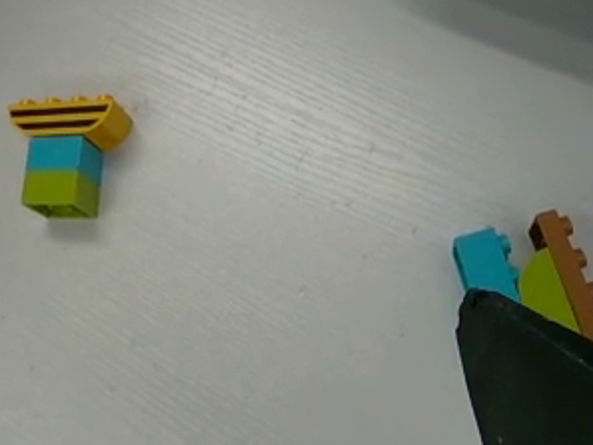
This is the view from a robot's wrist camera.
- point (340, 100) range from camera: 0.428 m
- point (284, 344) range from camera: 0.401 m
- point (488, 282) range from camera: 0.364 m
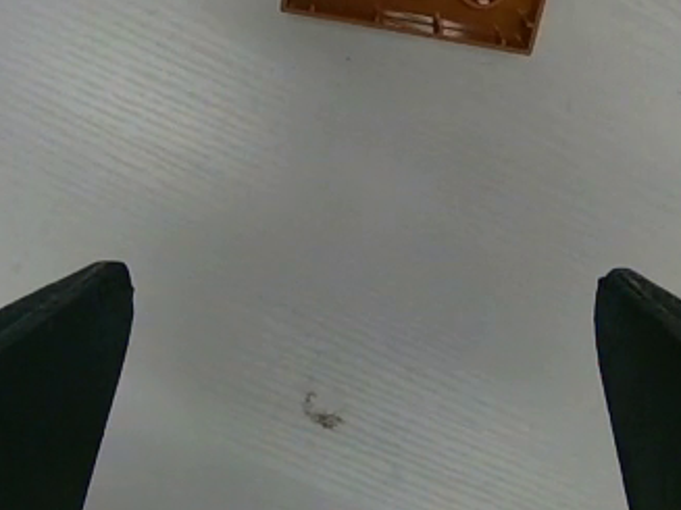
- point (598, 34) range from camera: 0.208 m
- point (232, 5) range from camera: 0.207 m
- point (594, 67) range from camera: 0.213 m
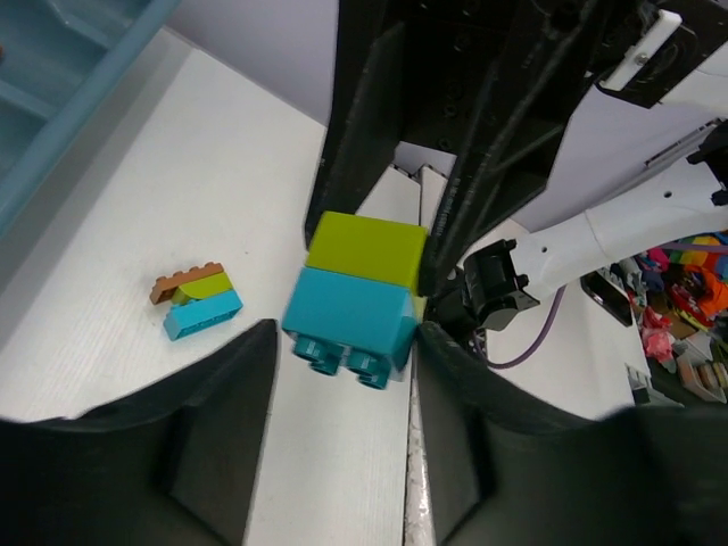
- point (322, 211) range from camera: 0.136 m
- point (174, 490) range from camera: 0.067 m
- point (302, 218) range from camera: 0.549 m
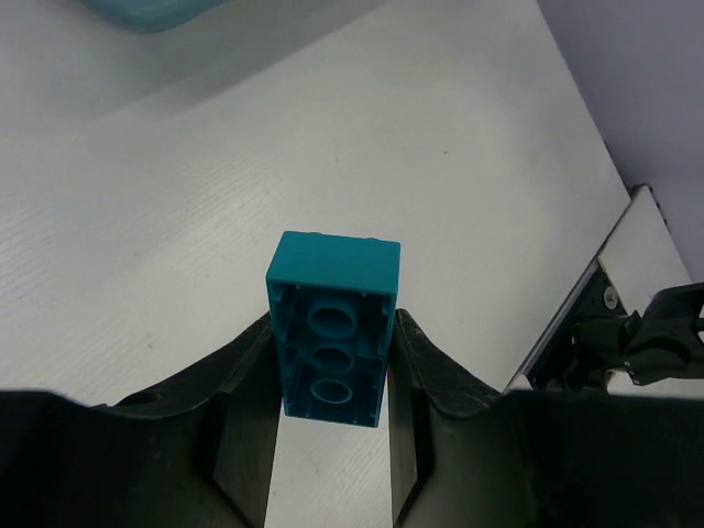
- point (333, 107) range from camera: 0.367 m
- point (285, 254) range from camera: 0.109 m
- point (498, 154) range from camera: 0.471 m
